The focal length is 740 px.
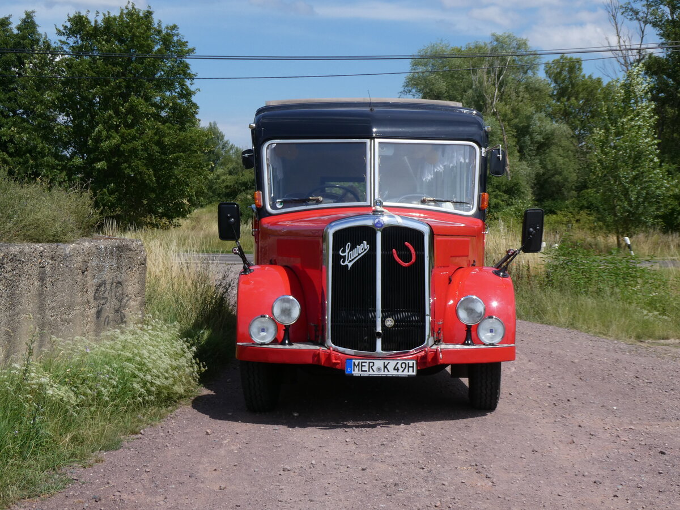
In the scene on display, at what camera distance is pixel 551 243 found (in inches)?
634

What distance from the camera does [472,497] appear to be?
4.22m

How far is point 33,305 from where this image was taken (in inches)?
240

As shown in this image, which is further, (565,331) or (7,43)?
(7,43)

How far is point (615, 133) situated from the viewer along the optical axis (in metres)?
22.1

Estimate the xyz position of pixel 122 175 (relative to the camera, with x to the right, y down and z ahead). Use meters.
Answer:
(-8.23, -3.01, 28.08)

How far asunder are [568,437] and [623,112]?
1862 cm

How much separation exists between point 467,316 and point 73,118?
25.5 m

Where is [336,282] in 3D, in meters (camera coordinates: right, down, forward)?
(-0.03, 0.22, 5.89)

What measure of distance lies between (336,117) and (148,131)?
21710 mm

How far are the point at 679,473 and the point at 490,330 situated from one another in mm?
1738

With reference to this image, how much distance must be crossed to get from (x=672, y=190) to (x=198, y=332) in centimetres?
1925

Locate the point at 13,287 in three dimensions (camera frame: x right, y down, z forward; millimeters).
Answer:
(-2534, 249, 5773)

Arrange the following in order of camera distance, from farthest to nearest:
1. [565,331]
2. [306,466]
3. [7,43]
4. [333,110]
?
[7,43], [565,331], [333,110], [306,466]

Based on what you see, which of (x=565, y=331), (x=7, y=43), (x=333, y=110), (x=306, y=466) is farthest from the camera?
(x=7, y=43)

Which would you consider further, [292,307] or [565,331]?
[565,331]

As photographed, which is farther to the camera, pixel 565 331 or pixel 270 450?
pixel 565 331

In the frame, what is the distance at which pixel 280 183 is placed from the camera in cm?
700

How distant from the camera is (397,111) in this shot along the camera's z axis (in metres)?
7.04

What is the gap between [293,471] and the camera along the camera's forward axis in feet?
15.4

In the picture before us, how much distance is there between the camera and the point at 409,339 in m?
5.90

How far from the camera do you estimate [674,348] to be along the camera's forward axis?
9594 mm

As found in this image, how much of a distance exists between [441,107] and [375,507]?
4.57 m
